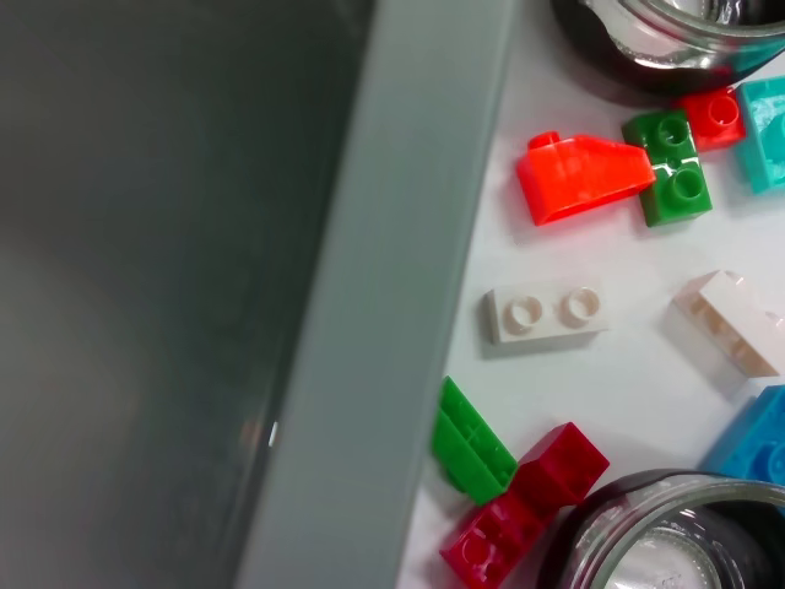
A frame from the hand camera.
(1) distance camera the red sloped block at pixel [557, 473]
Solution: 20.2 cm
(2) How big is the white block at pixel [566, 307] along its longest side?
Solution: 3.2 cm
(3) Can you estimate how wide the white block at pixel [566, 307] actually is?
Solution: 1.5 cm
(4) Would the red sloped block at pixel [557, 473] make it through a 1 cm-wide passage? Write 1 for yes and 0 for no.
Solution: 0
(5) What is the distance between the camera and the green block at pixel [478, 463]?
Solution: 19.7 cm
